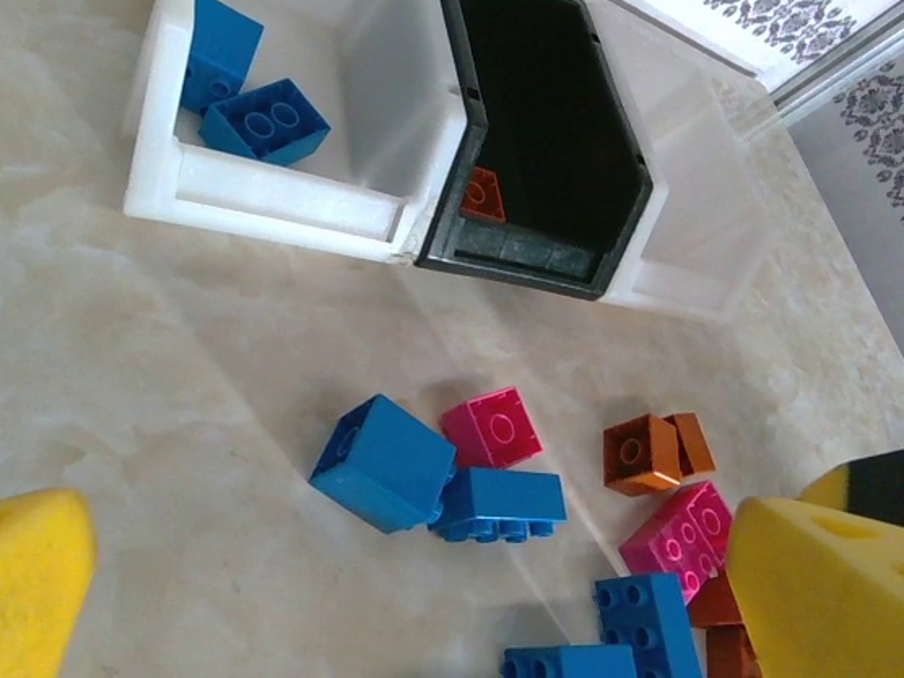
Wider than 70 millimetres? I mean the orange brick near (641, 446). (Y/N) N
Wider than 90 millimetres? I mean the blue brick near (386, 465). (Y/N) N
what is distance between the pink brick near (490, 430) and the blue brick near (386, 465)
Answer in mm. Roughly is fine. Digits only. 63
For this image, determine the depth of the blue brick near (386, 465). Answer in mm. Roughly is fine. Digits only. 227
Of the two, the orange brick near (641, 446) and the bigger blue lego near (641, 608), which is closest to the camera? bigger blue lego
